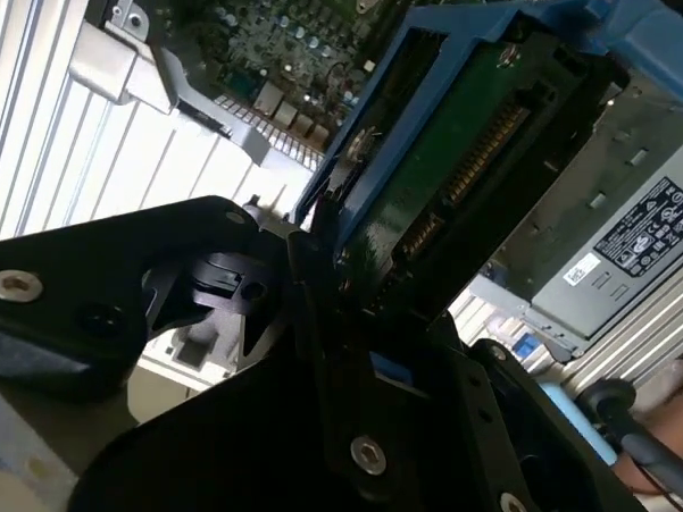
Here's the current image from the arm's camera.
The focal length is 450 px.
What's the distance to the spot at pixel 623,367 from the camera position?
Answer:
58.9 centimetres.
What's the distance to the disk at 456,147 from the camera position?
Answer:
10.3 centimetres.
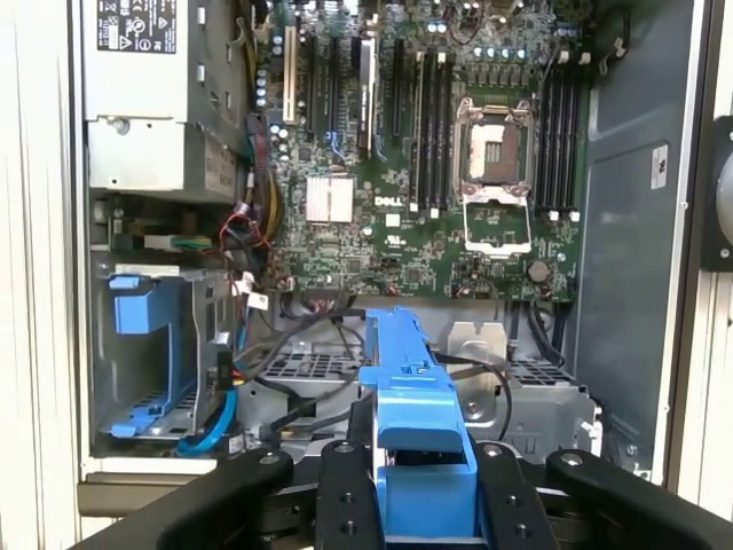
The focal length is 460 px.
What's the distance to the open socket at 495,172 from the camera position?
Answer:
44.4 centimetres.
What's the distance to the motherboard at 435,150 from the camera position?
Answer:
44.1 centimetres.
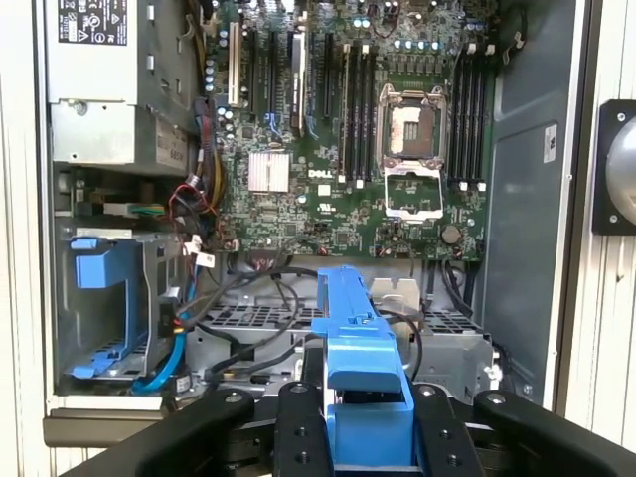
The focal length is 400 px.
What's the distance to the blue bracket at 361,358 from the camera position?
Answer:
10.8 centimetres.
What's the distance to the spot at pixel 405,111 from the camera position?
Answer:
44.0 centimetres.
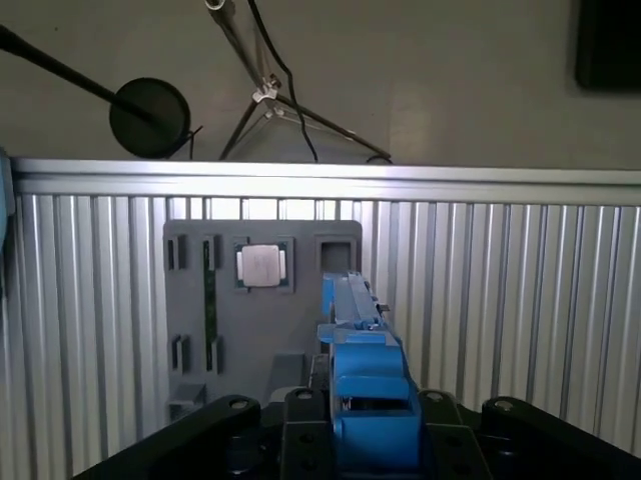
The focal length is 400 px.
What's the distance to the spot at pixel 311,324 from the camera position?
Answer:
41.6 centimetres.
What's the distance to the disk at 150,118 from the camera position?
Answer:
113.0 centimetres.
